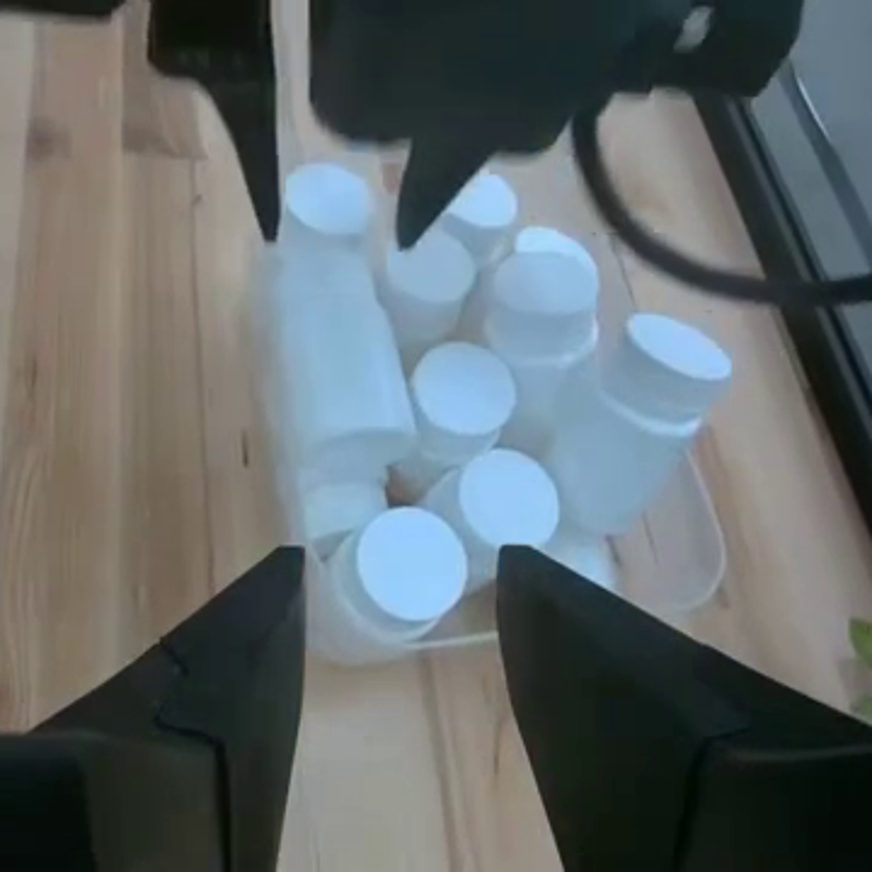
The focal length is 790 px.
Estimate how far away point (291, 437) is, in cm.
26.4
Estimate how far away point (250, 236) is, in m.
0.37
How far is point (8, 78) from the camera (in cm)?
37.7
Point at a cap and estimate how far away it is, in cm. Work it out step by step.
Pixel: (667, 374)
Edges: (620, 346), (717, 395)
Size in the image = sqrt((717 - 620)^2 + (395 - 346)^2) = 109 px
Actual size: about 3.6 cm
Distance from the camera = focal length * actual size / size in the image = 790 * 3.6 / 109 = 26.1 cm
